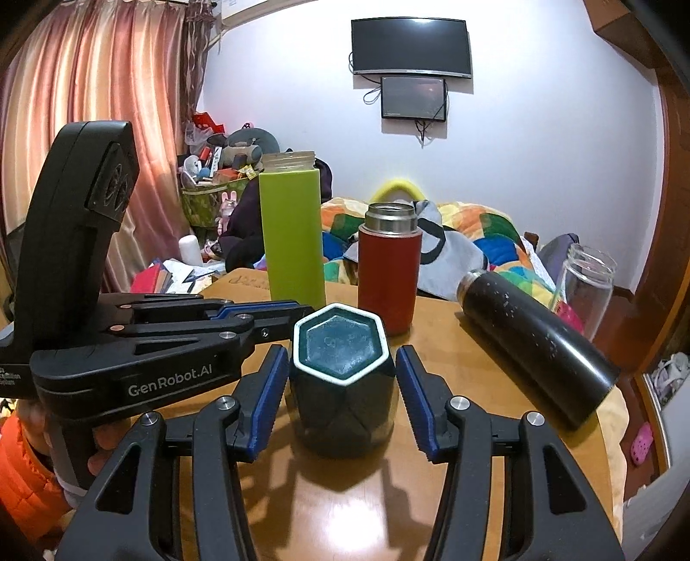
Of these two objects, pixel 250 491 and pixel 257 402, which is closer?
pixel 257 402

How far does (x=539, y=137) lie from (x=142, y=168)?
2.612m

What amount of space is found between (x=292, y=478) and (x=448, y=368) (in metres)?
0.167

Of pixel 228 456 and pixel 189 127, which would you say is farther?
pixel 189 127

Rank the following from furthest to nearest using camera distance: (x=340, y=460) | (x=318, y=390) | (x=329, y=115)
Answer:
(x=329, y=115) > (x=340, y=460) > (x=318, y=390)

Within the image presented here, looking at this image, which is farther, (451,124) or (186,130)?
(186,130)

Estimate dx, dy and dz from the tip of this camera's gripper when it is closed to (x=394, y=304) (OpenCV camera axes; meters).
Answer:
(0.053, -0.019, 0.126)

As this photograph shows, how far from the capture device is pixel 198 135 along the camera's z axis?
1.669 meters

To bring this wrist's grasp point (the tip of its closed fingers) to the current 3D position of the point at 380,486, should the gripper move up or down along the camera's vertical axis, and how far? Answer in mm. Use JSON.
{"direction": "down", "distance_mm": 89}

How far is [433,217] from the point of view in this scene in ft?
1.992

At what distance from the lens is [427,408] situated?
7.5cm

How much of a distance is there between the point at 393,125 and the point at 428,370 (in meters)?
1.680

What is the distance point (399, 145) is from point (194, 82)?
5.826ft

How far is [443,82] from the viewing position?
1155mm

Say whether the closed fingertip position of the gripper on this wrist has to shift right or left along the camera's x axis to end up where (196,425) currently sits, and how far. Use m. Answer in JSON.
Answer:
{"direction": "left", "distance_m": 0.043}

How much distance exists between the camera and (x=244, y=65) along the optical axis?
147.3cm

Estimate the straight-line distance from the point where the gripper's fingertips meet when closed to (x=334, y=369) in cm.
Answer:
2.0

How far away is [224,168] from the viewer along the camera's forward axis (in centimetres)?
170.1

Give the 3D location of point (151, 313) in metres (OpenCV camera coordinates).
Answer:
(-0.107, 0.015, 0.125)

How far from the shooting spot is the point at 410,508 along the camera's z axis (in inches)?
4.55

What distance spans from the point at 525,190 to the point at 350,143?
47.99 inches

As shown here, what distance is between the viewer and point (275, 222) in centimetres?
25.5

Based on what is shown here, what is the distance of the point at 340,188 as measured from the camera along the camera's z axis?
1.811 metres

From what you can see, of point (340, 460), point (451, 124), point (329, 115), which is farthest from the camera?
point (329, 115)

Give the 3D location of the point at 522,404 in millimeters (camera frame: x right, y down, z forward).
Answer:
(161, 103, 177)

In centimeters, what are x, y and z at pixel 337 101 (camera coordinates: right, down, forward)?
(-0.5, -124.1, 148.1)

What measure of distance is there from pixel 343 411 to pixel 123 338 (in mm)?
99
